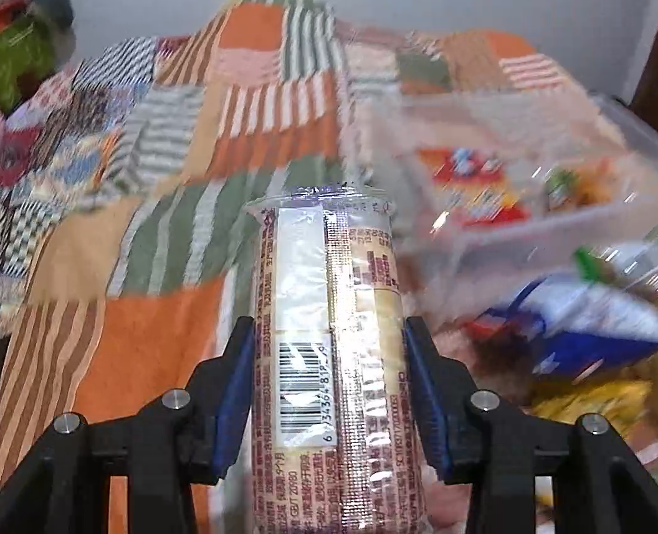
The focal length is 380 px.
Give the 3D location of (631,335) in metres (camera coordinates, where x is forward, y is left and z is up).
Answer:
(0.139, -0.143, -0.037)

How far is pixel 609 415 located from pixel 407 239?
18.0cm

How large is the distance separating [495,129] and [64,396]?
0.57m

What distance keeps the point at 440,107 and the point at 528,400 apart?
45.8 cm

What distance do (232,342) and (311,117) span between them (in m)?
0.45

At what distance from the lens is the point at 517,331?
0.15 m

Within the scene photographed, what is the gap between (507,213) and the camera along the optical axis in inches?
9.42

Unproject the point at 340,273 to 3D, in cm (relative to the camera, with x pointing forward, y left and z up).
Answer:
(11.2, -0.3, -0.2)

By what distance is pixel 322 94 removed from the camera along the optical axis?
50.4 centimetres

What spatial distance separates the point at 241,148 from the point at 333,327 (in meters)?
0.41

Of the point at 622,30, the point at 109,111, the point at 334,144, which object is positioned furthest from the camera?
the point at 622,30

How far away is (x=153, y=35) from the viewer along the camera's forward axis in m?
1.24

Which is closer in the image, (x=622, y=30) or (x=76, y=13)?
(x=76, y=13)

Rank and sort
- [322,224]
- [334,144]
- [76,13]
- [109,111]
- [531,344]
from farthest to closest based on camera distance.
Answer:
[76,13] > [109,111] > [334,144] > [531,344] > [322,224]

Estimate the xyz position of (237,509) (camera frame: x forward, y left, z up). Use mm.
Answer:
(162, 46, -124)

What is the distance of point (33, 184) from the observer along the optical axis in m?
0.49

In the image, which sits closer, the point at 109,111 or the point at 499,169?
the point at 499,169

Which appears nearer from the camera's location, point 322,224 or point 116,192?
point 322,224

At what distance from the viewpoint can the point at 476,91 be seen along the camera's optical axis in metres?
0.56

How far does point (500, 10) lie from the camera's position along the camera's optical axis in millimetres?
1326

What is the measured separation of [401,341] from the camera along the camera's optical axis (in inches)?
4.14

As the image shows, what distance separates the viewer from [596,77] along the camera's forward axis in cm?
161.5

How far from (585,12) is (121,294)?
7.241 feet
